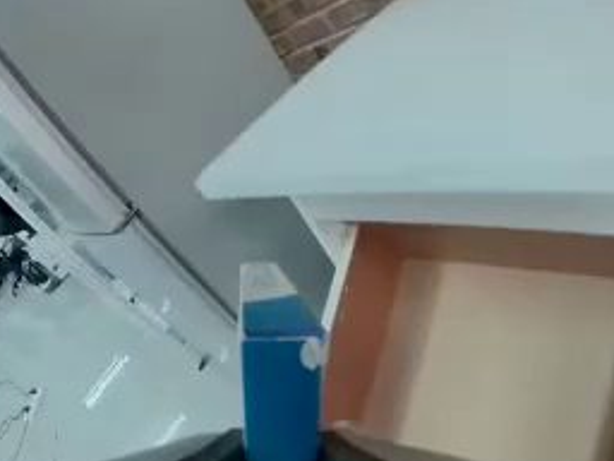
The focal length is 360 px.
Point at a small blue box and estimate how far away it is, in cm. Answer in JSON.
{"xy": [279, 361], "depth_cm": 9.1}
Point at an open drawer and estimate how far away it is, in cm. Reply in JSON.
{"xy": [540, 370], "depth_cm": 26.5}
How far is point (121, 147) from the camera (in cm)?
56.0
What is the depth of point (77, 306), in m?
2.650
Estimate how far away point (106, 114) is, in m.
0.538
